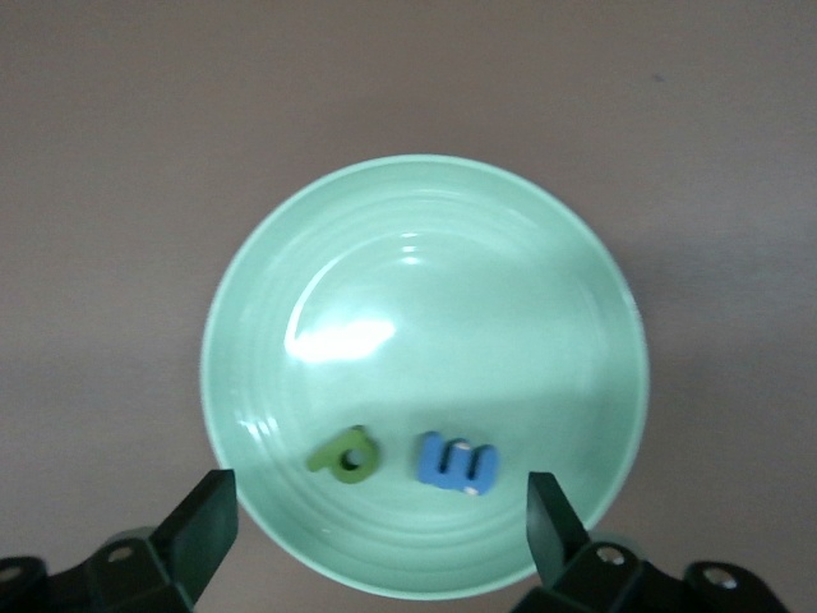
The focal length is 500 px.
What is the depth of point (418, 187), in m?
0.232
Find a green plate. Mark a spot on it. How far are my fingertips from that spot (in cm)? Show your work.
Where the fingertips would meet: at (381, 499), depth ≈ 16.4 cm
Green plate: at (421, 256), depth ≈ 24.3 cm
Forward = object depth - fingertip depth = 24.3 - 16.4 = 7.9 cm
Right of the fingertips ≈ 1.5 cm
Down from the fingertips ≈ -9.0 cm
Total distance = √(forward² + right² + down²) = √(7.9² + 1.5² + (-9.0)²) = 12.1 cm
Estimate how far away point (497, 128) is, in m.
0.247
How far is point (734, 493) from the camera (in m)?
0.237
